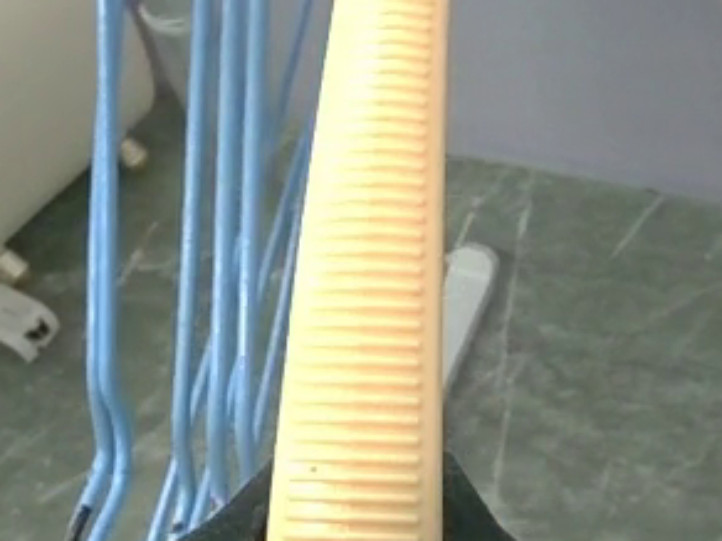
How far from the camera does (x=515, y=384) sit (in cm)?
61.2

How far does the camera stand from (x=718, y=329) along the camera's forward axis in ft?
2.010

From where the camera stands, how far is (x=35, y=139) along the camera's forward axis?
0.628 meters

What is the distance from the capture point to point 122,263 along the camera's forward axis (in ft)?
2.347

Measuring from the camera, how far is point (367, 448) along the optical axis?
10.3 centimetres

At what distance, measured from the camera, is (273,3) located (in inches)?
27.15

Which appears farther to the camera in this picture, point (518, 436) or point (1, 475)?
point (1, 475)

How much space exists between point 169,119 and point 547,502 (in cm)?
43.1

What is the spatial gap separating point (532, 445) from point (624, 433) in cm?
5.6

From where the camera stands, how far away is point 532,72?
2.128ft

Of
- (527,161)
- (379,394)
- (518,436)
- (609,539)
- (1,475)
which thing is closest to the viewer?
(379,394)

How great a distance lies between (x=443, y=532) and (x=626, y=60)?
1.825 ft

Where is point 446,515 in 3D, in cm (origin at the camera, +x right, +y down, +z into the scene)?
(1.0, 2.8, 10.9)

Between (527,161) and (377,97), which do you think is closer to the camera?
(377,97)

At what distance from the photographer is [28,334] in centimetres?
66.5

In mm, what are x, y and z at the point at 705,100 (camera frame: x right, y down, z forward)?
(218, -107, 612)

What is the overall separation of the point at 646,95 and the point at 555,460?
24.2cm

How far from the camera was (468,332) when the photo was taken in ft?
2.043

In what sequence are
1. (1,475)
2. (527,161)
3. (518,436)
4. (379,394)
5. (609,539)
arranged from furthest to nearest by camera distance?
(527,161)
(1,475)
(518,436)
(609,539)
(379,394)

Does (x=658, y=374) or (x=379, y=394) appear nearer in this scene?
(x=379, y=394)

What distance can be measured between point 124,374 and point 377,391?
0.581 metres

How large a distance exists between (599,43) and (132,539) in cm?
42.1

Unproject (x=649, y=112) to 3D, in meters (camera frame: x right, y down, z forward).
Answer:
(0.189, -0.103, 0.637)
